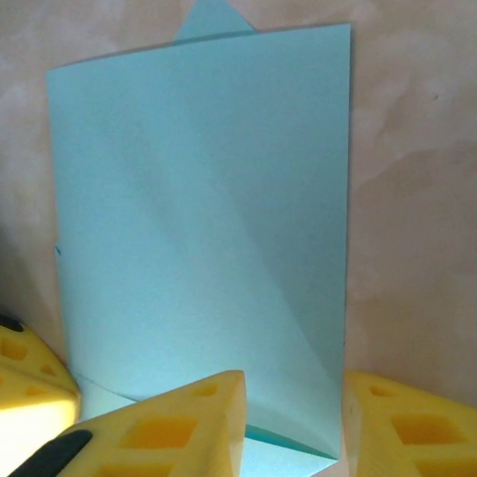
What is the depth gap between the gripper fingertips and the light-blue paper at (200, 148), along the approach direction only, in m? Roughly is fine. around 0.03 m
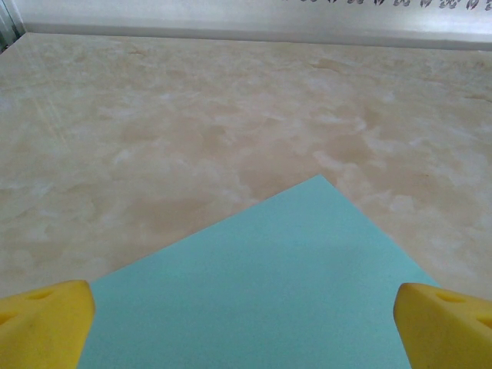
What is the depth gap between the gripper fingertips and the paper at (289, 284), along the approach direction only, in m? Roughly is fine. around 0.06 m
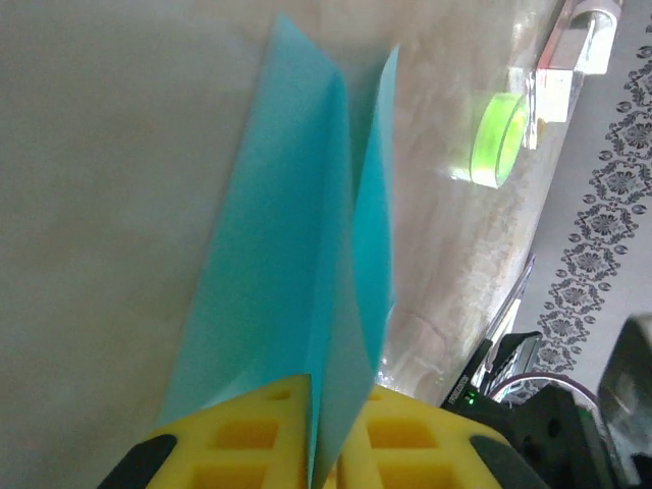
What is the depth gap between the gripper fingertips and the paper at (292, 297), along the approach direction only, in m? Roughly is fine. around 0.02 m
